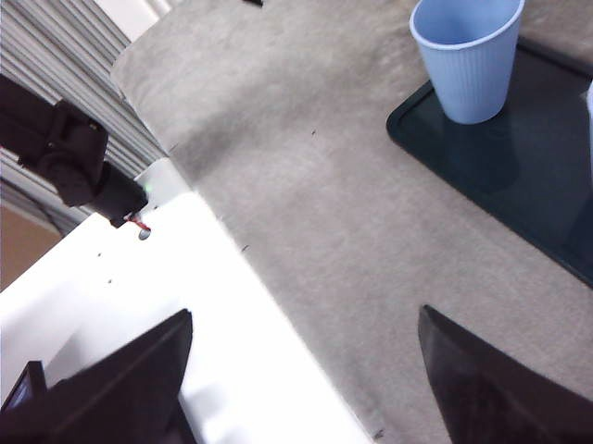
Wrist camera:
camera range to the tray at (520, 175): 35.7 centimeters
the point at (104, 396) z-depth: 7.8 centimeters
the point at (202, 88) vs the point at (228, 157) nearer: The point at (228, 157)
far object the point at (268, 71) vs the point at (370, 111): The point at (268, 71)
